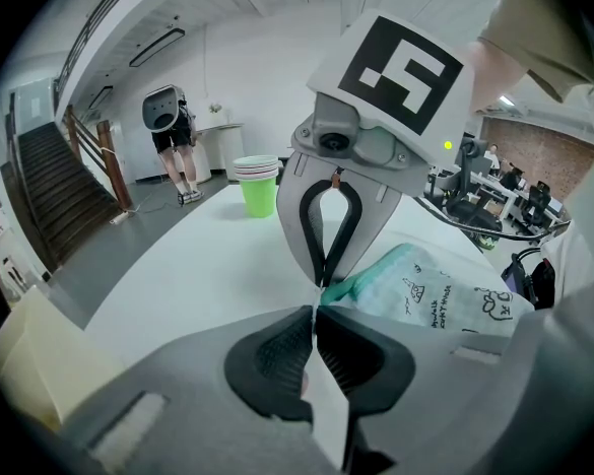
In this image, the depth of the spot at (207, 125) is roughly 175.4 centimeters.
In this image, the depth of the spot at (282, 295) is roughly 15.6 centimeters.
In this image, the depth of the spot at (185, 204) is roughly 156.2 centimeters.
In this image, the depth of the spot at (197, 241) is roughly 22.8 centimeters.
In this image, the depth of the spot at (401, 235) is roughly 22.5 centimeters.
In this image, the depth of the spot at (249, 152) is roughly 208.9 centimeters.
